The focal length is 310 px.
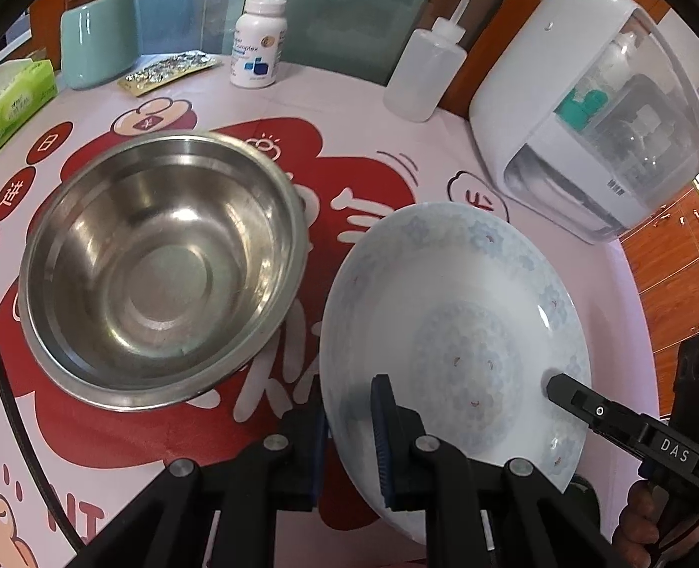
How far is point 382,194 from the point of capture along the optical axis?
0.787 ft

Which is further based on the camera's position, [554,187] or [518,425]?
[554,187]

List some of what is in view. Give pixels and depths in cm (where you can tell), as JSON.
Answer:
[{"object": "bench", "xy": [388, 134], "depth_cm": 28.6}, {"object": "white countertop appliance", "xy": [573, 94]}, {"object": "round stainless-steel bowl", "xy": [164, 279], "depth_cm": 15.6}]

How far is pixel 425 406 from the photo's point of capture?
136 mm

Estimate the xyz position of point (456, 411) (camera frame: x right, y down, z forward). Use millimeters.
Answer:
(54, 64, 139)

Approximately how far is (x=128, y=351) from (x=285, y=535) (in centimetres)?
12.9

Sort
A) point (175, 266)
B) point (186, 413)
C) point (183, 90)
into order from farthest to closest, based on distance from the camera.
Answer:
point (183, 90) → point (175, 266) → point (186, 413)

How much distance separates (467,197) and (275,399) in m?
0.248

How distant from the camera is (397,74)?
27.8 centimetres

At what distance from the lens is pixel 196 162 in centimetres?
15.2

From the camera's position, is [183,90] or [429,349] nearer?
[429,349]

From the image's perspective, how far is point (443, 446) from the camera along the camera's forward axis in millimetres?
71

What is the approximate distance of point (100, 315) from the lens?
0.129 m

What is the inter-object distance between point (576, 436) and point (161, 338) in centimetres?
25.0

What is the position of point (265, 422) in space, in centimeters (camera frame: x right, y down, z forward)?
(-4.3, 7.1, 14.2)

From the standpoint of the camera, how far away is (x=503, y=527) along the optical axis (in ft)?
0.165

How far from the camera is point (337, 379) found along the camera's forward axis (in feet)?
0.369

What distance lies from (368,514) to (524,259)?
7.05 inches
